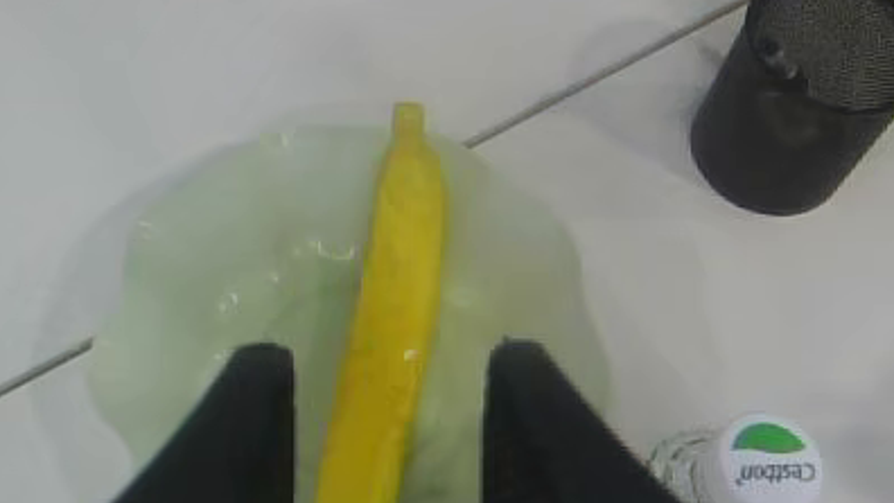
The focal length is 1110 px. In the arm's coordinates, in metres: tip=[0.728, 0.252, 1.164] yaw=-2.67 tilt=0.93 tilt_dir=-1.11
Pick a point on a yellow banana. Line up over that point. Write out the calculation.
Yellow banana: pixel (389, 307)
Spot straight below the gripper: below the image
Gap right in the image ≈ 0.012 m
Gap up in the image ≈ 0.164 m
Image right, in the arm's axes = (cos(yaw), sin(yaw)) = (cos(-2.67), sin(-2.67)) = (-0.891, -0.454)
Image up, in the arm's axes = (-sin(yaw), cos(yaw)) = (0.454, -0.891)
Move = gap right · image right + gap up · image up = 0.012 · (-0.891, -0.454) + 0.164 · (0.454, -0.891) = (0.064, -0.152) m
Goal = tip + move = (0.728, 0.252) + (0.064, -0.152) = (0.792, 0.100) m
Length of the move = √(0.064² + (-0.152)²) = 0.165 m
Lined up before moving (within 0.02 m)? 0.165 ≥ 0.02, so no
